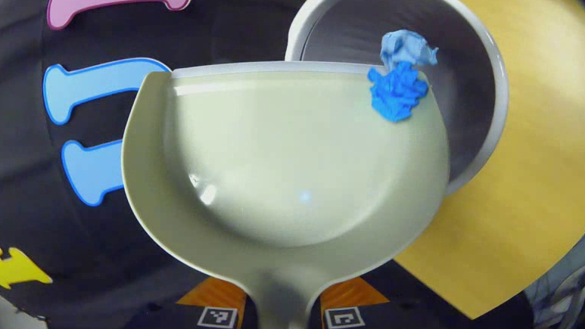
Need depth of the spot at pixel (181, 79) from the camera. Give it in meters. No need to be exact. 0.14
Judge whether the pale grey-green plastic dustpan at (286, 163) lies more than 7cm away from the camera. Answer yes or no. yes
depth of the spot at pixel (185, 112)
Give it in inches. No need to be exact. 6
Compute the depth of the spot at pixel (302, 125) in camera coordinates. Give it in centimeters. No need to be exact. 14
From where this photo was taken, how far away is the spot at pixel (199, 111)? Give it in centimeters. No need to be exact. 14
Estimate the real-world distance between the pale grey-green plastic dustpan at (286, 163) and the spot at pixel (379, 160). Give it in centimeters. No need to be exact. 6
